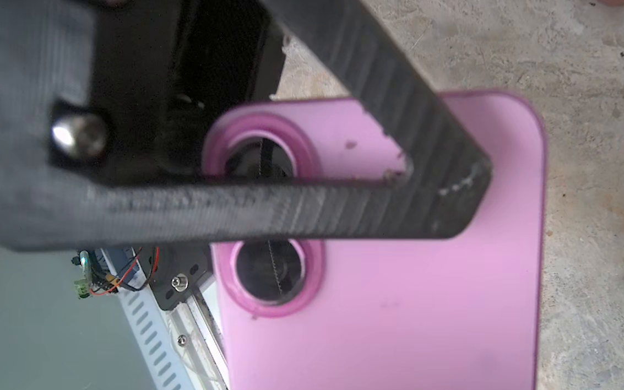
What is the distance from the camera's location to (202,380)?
1.081 feet

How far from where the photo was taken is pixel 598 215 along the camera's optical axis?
0.208m

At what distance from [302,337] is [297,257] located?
1.7 centimetres

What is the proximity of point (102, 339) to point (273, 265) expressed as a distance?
403 mm

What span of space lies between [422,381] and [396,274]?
0.078 feet

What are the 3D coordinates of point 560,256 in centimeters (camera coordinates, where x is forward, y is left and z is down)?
(21.3, -16.1, 3.6)

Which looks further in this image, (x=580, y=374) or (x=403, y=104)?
(x=580, y=374)

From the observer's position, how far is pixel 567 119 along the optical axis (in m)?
0.231

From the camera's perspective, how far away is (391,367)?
7.6cm

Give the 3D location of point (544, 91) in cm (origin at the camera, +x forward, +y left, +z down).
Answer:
(24.2, -15.9, -6.6)

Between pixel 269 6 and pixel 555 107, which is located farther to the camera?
pixel 555 107

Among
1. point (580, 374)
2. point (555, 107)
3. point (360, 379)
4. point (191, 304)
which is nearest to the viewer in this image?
point (360, 379)

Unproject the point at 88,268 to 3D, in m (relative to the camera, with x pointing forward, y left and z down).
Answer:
(0.397, 0.211, 0.070)

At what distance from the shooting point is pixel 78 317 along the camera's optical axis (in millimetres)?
427

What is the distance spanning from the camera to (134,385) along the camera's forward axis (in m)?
0.369

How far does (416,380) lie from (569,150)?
0.220 m

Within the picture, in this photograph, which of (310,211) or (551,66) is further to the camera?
(551,66)

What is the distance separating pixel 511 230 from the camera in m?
0.070

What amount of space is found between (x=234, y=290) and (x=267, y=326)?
0.010 metres

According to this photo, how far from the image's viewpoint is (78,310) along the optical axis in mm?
429

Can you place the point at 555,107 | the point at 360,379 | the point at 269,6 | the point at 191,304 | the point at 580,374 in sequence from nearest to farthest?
1. the point at 269,6
2. the point at 360,379
3. the point at 580,374
4. the point at 555,107
5. the point at 191,304

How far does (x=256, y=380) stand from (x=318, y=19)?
0.067 meters

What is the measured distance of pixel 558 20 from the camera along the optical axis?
0.249 m
